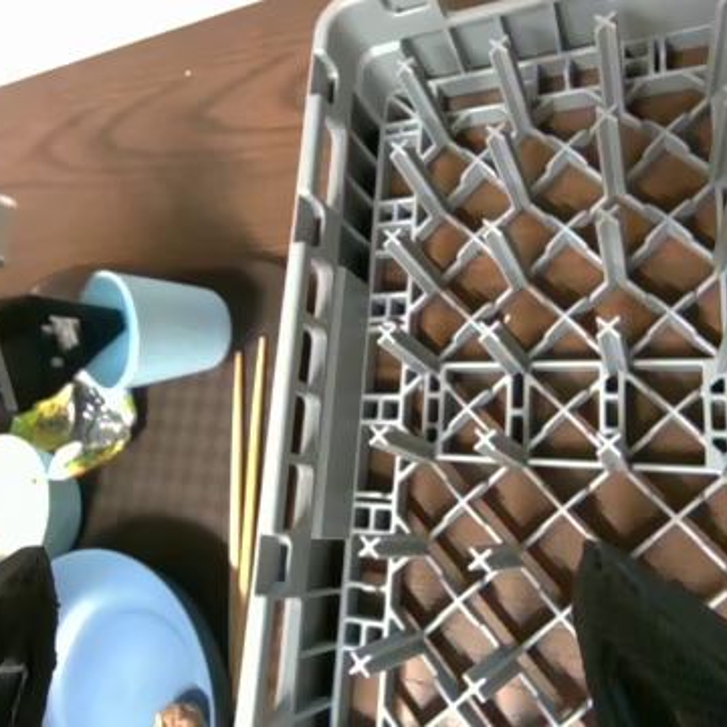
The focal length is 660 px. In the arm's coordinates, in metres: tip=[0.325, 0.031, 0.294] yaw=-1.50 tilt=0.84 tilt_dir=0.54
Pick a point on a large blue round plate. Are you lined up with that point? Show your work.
Large blue round plate: pixel (140, 663)
Where the gripper would land if lowered straight down: (572, 573)
Error right in the image ≈ -0.289 m
Error up in the image ≈ -0.064 m
Image right, in the arm's axes = (cos(yaw), sin(yaw)) = (cos(-1.50), sin(-1.50)) = (0.071, -0.997)
Image up, in the arm's axes = (-sin(yaw), cos(yaw)) = (0.997, 0.071)
Move = error right × image right + error up × image up = -0.289 × (0.071, -0.997) + (-0.064) × (0.997, 0.071) = (-0.084, 0.284) m
Goal = tip + move = (0.325, 0.031) + (-0.084, 0.284) = (0.241, 0.315) m
Distance to move = √((-0.084)² + 0.284²) = 0.296 m
Lined up (within 0.02 m)? 0.296 ≥ 0.02, so no
